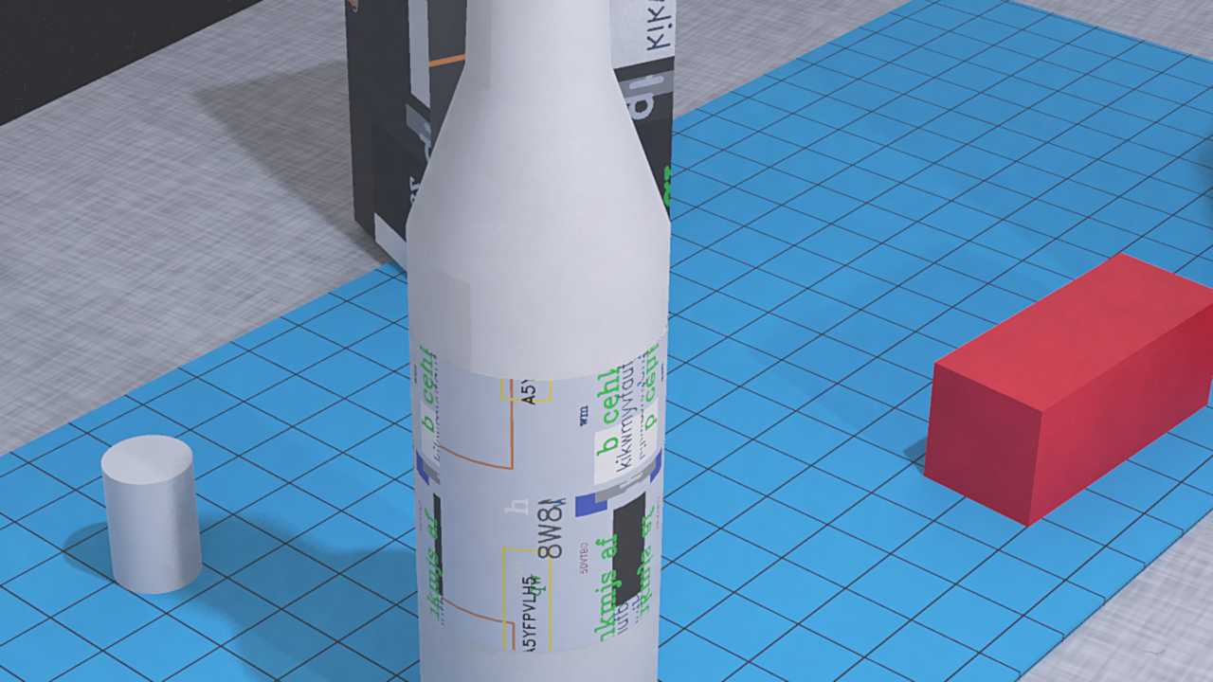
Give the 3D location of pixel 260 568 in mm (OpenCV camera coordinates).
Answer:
(-96, 63, 666)

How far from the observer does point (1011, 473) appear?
685mm

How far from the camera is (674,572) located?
667mm

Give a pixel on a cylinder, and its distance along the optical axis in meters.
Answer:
(152, 513), 0.642 meters

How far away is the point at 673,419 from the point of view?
0.736 meters

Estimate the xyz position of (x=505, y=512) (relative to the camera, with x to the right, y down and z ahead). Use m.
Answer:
(-0.023, 0.039, 0.551)

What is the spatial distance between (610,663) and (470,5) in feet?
0.543

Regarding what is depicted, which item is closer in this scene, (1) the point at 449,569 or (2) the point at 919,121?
(1) the point at 449,569

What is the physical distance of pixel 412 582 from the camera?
66.2 centimetres

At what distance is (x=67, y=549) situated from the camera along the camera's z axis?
673 mm

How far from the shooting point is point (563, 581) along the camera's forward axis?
561mm

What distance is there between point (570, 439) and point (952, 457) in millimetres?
192

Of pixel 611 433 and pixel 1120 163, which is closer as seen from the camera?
pixel 611 433

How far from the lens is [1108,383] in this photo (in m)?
0.692

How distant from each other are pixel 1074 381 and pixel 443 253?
0.231 meters

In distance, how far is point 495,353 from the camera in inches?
20.90

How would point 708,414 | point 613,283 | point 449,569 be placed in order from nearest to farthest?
1. point 613,283
2. point 449,569
3. point 708,414

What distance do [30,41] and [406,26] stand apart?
1.415 feet
